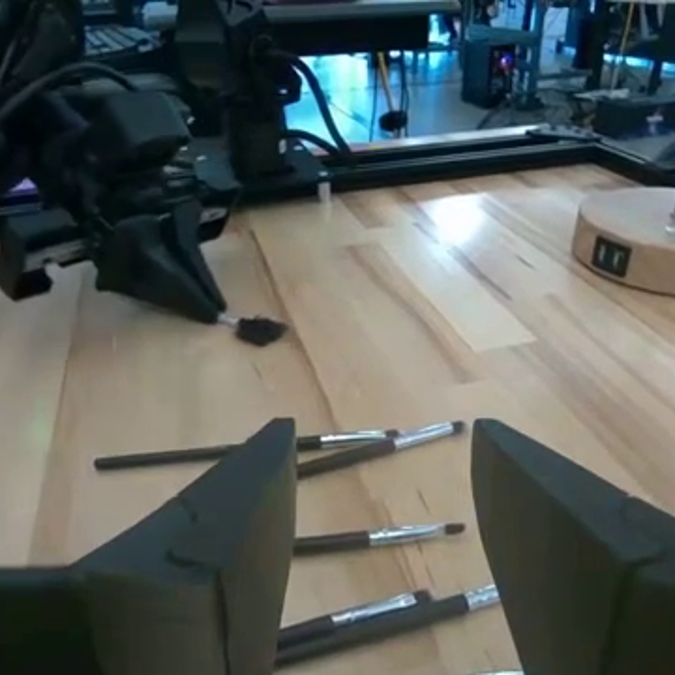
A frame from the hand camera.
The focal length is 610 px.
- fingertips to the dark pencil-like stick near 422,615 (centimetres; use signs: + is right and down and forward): (+2.1, +10.7, +6.8)
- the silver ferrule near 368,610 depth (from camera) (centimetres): 21.3
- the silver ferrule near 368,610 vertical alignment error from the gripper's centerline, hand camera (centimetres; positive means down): +10.8
